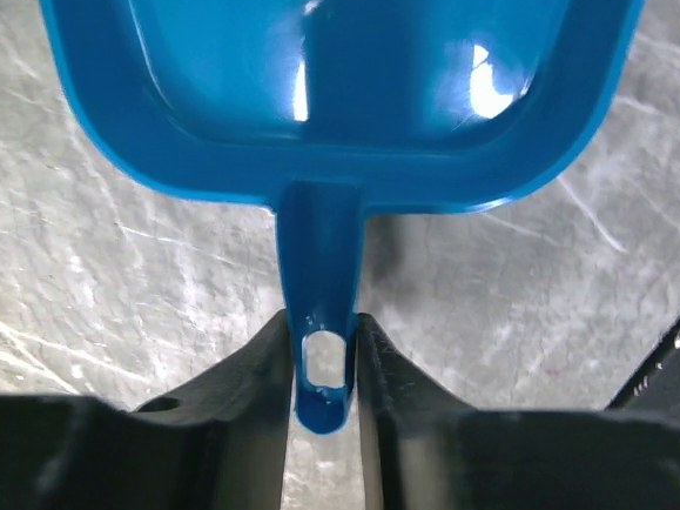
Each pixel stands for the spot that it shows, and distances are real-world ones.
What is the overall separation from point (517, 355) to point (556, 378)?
0.021m

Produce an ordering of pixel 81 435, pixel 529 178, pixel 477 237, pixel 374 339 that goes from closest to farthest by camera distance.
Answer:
pixel 81 435, pixel 529 178, pixel 374 339, pixel 477 237

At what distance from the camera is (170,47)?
0.380 ft

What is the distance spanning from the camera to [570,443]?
0.030m

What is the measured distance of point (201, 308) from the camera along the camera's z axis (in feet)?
0.553

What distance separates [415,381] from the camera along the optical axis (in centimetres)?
8.7

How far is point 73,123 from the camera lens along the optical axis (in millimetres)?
134

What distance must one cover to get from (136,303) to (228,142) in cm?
8.2

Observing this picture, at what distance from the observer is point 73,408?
0.102 feet

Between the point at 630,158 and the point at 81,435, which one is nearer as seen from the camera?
the point at 81,435

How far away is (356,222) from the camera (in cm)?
10.8

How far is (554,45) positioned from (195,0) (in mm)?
85

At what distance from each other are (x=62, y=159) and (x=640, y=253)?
17.9 centimetres

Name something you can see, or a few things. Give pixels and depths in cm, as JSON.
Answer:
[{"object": "blue dustpan", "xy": [324, 75], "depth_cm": 11.6}]

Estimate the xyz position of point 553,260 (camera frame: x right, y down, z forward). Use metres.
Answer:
(0.068, 0.002, 0.144)

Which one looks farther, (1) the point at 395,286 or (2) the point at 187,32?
(1) the point at 395,286

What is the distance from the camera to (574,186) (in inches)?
5.12

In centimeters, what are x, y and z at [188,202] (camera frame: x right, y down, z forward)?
(-4.7, -1.6, 14.5)
